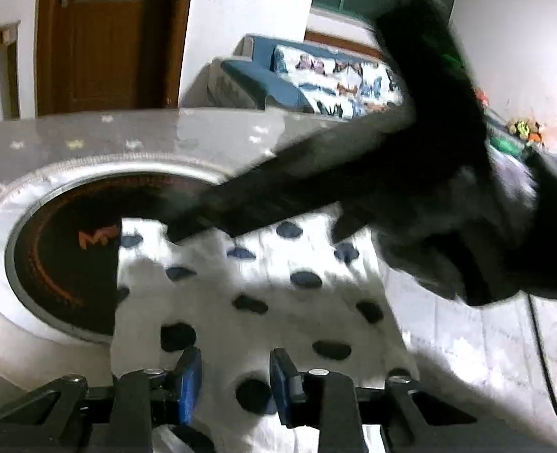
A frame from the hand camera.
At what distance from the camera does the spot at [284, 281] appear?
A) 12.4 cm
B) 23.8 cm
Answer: B) 23.8 cm
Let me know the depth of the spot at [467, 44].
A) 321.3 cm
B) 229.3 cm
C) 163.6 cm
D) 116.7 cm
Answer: A) 321.3 cm
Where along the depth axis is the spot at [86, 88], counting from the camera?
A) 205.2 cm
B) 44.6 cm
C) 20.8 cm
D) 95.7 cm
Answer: A) 205.2 cm
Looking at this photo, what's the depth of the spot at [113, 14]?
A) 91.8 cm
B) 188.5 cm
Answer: B) 188.5 cm
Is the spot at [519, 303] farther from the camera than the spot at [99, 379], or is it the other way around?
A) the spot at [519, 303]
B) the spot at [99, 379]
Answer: A) the spot at [519, 303]
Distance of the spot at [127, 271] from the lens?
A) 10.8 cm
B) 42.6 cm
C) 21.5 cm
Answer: C) 21.5 cm
